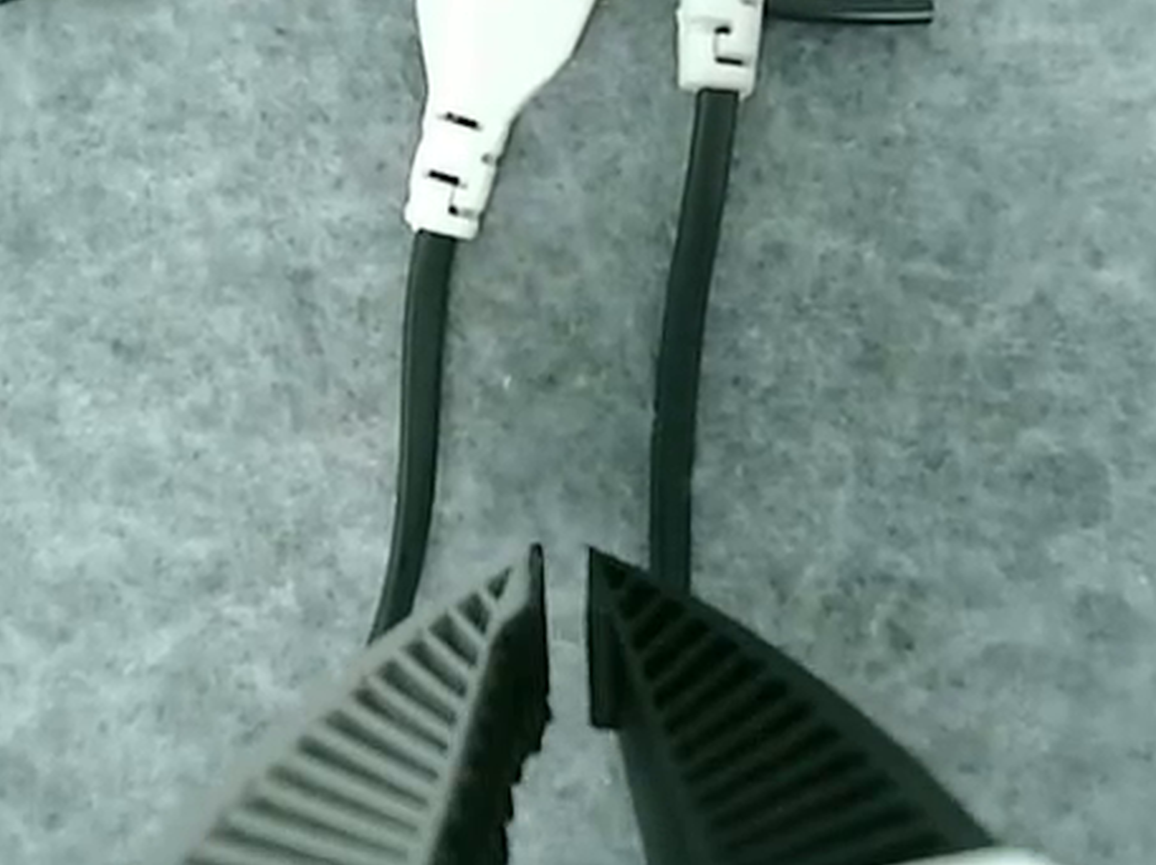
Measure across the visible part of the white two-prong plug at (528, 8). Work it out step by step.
Physical span ≈ 1.7 cm
Edges: (417, 5), (589, 10)
Span in pixels = √((589 − 417)² + (10 − 5)²) = 172 px
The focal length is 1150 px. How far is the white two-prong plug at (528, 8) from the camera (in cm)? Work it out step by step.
Depth = focal length × physical span / span in pixels = 1150 × 1.7 / 172 = 11.4 cm
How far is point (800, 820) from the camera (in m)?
0.08
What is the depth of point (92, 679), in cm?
12.7
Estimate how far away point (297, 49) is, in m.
0.12
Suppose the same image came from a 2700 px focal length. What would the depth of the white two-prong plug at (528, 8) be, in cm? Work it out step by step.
Depth = focal length × physical span / span in pixels = 2700 × 1.7 / 172 = 26.7 cm
